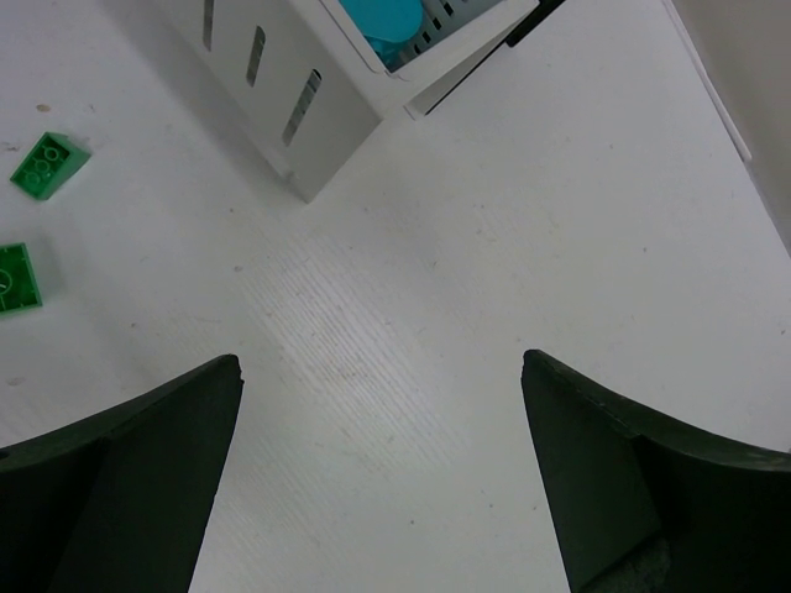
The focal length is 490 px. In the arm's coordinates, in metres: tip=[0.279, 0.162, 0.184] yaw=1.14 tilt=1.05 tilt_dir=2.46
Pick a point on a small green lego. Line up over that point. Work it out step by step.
Small green lego: pixel (56, 159)
Spot straight below the gripper: (285, 362)
Error right in the image ≈ -0.121 m
Error up in the image ≈ 0.104 m
Image right, in the arm's axes = (cos(yaw), sin(yaw)) = (cos(1.14), sin(1.14)) = (0.418, 0.909)
Image up, in the arm's axes = (-sin(yaw), cos(yaw)) = (-0.909, 0.418)
Move = error right × image right + error up × image up = -0.121 × (0.418, 0.909) + 0.104 × (-0.909, 0.418) = (-0.145, -0.067) m
Target = tip + move = (0.279, 0.162) + (-0.145, -0.067) = (0.134, 0.095) m
Length of the move = √((-0.145)² + (-0.067)²) = 0.160 m
Lined up to begin with (within 0.02 m)? 0.160 ≥ 0.02, so no
